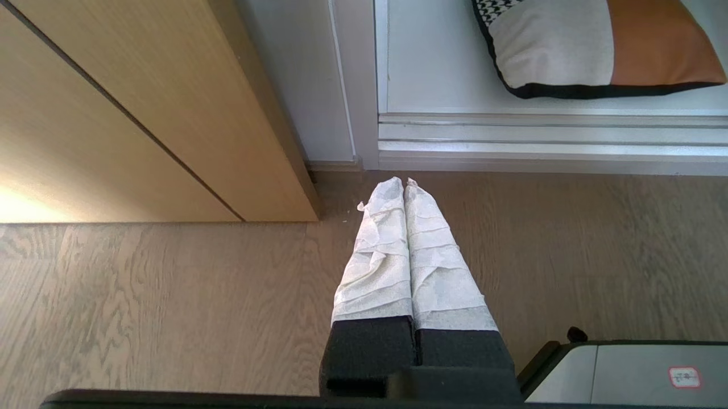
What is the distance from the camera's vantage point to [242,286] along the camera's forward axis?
0.73 m

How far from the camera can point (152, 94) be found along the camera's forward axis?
38.2cm

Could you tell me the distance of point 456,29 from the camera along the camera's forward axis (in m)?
0.85

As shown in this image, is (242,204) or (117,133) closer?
(117,133)

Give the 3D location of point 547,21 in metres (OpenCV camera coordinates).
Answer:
(0.333, -0.346, 0.673)

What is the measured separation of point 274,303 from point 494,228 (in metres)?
0.46

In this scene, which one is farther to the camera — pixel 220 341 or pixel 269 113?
pixel 220 341

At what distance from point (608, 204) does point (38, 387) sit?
3.839ft

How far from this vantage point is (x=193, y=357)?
692 millimetres

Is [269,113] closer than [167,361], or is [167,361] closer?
[269,113]

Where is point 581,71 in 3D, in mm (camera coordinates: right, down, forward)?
(393, -253, 668)

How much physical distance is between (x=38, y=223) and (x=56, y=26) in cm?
67.8

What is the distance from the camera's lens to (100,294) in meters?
0.73

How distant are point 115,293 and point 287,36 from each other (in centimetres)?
62.2

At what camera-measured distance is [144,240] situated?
763 millimetres

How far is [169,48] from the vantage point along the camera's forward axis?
32.4 cm

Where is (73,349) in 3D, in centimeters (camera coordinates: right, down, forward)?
(-56.3, 26.7, 70.7)

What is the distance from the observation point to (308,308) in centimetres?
71.0

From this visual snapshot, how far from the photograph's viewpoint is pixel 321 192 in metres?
0.79

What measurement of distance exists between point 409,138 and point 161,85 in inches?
19.22

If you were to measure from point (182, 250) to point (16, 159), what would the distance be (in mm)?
304
